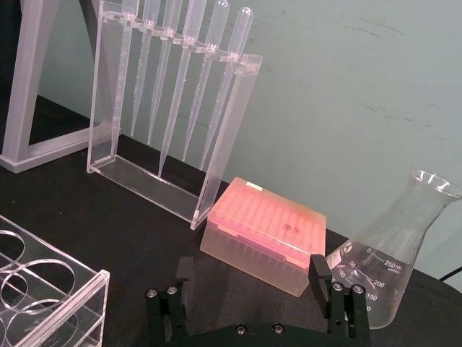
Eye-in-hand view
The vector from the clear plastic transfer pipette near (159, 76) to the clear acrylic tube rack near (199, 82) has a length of 4 cm.
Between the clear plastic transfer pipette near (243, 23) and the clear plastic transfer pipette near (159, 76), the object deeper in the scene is the clear plastic transfer pipette near (159, 76).
